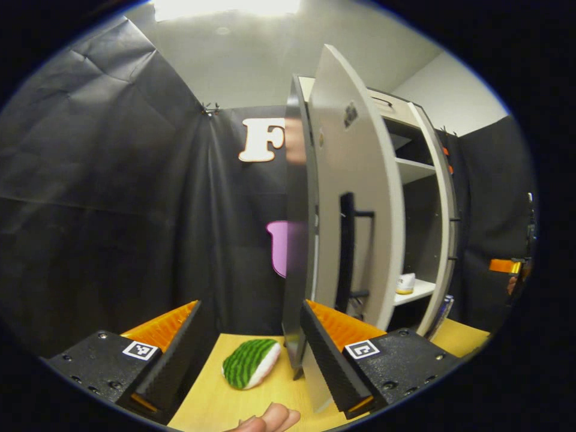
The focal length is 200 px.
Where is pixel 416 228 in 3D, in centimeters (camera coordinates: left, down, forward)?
(-52.3, 5.4, 64.9)

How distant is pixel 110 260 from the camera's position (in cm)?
27.2

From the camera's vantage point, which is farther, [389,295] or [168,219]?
[168,219]

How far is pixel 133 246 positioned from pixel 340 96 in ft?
1.868

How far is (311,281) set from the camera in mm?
392

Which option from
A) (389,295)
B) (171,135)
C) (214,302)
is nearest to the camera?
(389,295)

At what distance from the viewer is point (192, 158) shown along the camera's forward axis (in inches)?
29.18

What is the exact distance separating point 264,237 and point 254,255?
10.6cm

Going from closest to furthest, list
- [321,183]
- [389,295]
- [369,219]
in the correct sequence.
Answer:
[389,295] → [369,219] → [321,183]

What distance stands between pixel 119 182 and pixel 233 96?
1006 millimetres

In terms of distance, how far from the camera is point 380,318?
0.509 ft

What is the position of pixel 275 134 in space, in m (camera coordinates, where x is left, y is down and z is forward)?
(0.050, -0.472, 0.896)

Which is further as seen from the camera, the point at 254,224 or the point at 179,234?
the point at 254,224

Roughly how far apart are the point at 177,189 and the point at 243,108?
71.0 centimetres

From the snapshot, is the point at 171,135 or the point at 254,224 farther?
the point at 254,224

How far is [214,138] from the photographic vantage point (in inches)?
34.52

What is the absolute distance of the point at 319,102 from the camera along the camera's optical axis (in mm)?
347

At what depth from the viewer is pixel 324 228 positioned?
373 millimetres

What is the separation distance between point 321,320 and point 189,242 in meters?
0.711

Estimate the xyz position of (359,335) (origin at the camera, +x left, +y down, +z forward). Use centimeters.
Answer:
(-4.5, 7.6, 8.5)

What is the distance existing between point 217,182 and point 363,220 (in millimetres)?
786

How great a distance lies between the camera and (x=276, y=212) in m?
0.867

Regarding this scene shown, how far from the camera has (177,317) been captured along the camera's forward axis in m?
0.097
